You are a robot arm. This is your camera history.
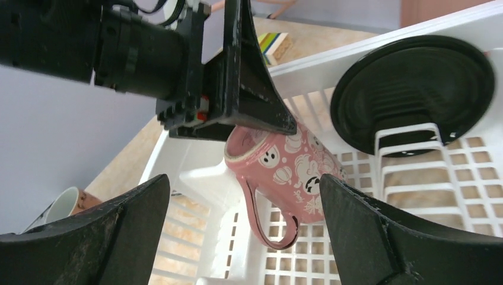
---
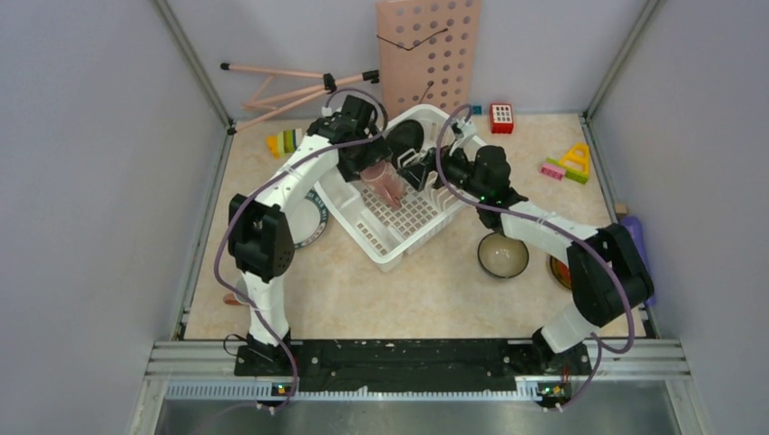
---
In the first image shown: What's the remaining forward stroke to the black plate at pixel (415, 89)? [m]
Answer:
0.128 meters
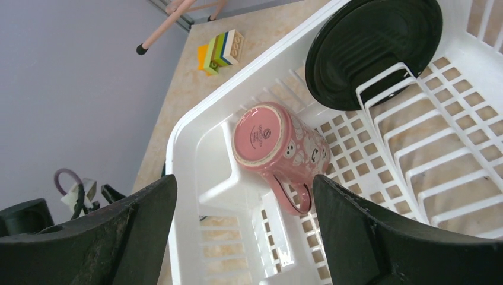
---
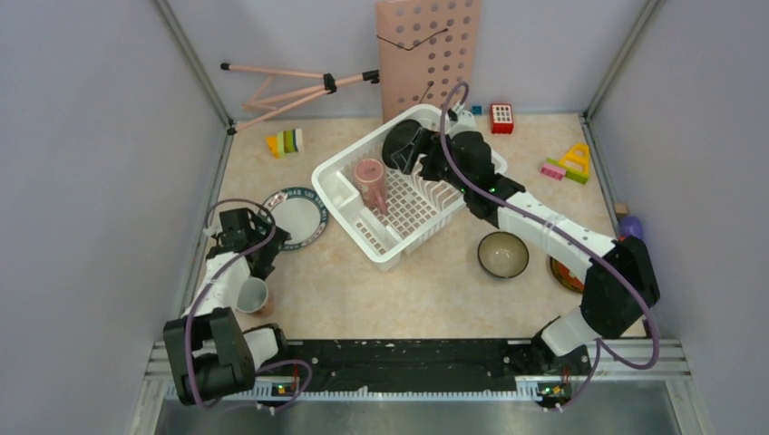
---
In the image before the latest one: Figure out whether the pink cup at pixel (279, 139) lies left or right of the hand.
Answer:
right
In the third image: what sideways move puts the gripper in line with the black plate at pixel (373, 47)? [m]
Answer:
right 0.143 meters
